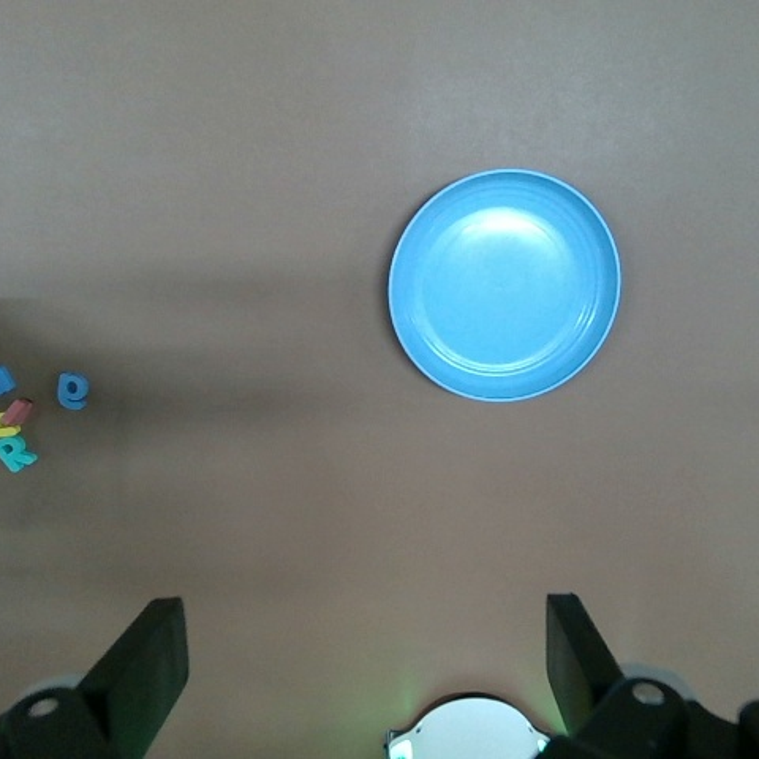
* **EE vertical move in image to aim at the blue plate at x=505, y=268:** up
* **lateral correction for the blue plate at x=505, y=268 (meters; count right as positive):** 0.099
